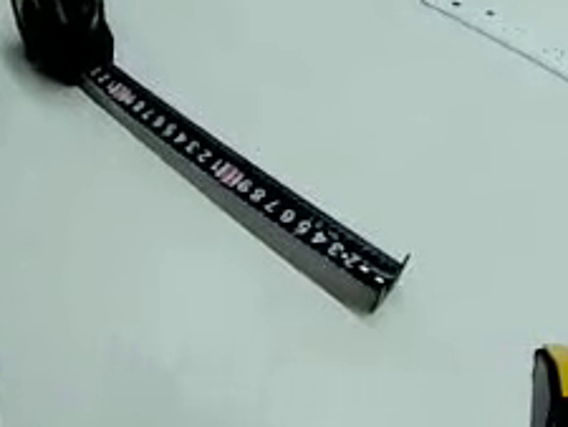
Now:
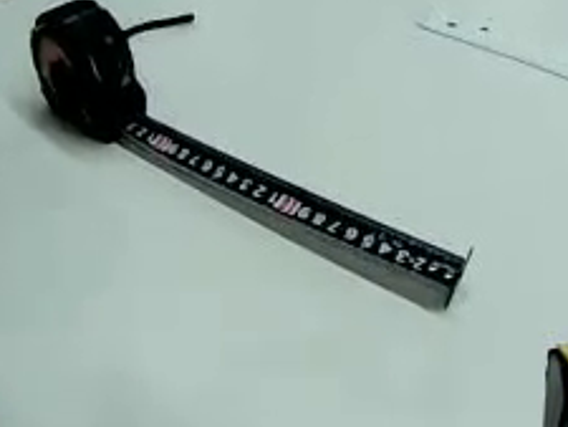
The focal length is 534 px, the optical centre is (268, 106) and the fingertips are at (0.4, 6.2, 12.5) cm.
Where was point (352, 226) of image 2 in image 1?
[290, 208]
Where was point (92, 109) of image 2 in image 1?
[55, 51]
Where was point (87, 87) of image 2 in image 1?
[52, 27]
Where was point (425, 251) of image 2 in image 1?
[361, 248]
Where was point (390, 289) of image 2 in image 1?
[317, 282]
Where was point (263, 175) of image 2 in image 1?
[210, 139]
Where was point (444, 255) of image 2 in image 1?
[380, 256]
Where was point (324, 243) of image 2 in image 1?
[259, 222]
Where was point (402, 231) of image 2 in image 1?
[341, 223]
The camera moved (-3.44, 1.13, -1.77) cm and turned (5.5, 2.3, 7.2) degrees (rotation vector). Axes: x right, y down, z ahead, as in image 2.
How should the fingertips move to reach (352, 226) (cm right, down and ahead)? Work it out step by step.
In image 1: (290, 208)
Lens distortion: small
With the camera's turn undone = (290, 208) rotated by (-5.5, -2.3, -7.2) degrees = (285, 260)
Shift in x = 285 - 352 = -67 px
Pixels from centre = 285 - 268 = 17 px
Depth = (focal length × move right - pixels from centre × move ahead) / shift = (534 × (-3.44) - 17 × (-1.77)) / (-67) = (-1836.96 - (-30.09)) / (-67) = -1806.87 / (-67) = 27.0 cm
Right of the camera ≈ 4.4 cm
Down from the camera ≈ 6.2 cm
Offset = (right, down, depth) - fingertips = (4.4, 6.2, 27.0) - (0.4, 6.2, 12.5) = (4.0, 0.0, 14.5) cm
If I closed now, would that point be between the fingertips? no
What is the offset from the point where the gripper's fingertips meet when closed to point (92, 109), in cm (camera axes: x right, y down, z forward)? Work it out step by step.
In image 1: (55, 51)
Lens distortion: too large to triangulate
Depth by eye ≈ 34.0 cm
Right of the camera ≈ -11.6 cm
Down from the camera ≈ 0.2 cm
Offset = (right, down, depth) - fingertips = (-11.6, 0.2, 34.0) - (0.4, 6.2, 12.5) = (-12.0, -6.0, 21.5) cm
If I closed now, would that point be between the fingertips? no
